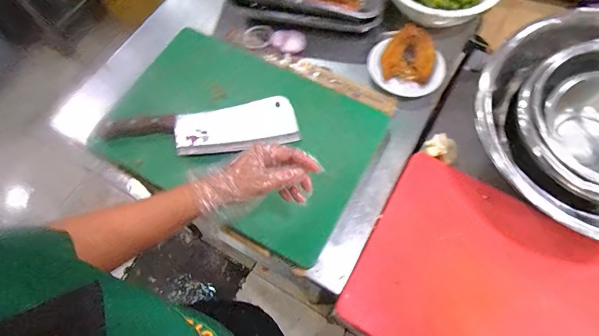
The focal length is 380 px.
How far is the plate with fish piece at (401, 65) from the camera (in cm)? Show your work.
Opposite edges: (372, 80), (432, 39)
Real span: about 13.8 cm
Apparent span = sqrt((432 - 372)^2 + (80 - 39)^2) = 73 px
Distance = focal length * real span / apparent span = 380 * 13.8 / 73 = 71.8 cm
